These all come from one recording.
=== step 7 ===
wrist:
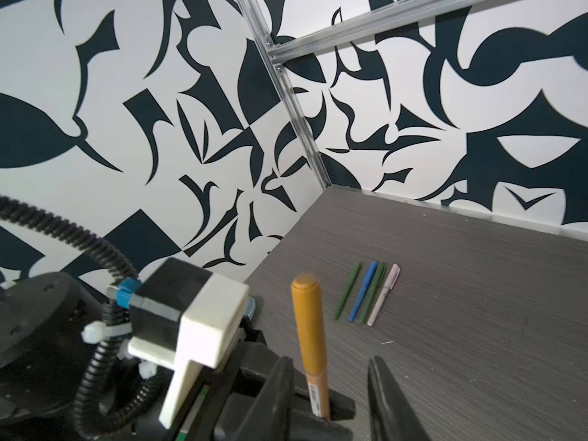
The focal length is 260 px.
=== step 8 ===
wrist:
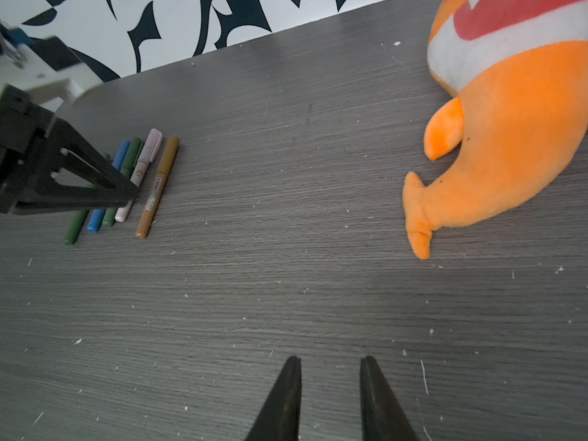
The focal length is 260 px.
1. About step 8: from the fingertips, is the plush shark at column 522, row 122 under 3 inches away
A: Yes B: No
B: No
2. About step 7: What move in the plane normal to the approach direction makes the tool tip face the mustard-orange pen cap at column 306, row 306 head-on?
0.4 inches left, 0.3 inches up.
